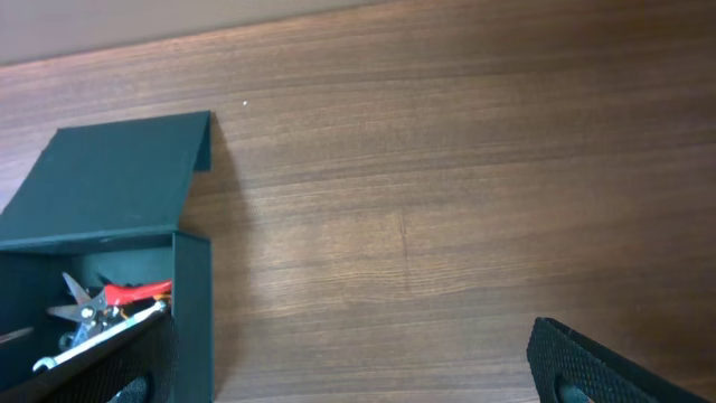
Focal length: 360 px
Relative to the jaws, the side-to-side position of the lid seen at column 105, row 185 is 10.8 inches to the left.
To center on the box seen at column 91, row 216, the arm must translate left.
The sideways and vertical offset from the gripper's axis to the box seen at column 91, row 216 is 10.6 inches to the left and 3.8 inches down.
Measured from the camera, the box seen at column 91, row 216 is 14.5 inches away.
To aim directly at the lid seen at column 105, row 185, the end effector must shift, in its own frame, down.
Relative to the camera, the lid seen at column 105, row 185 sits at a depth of 15.5 inches.
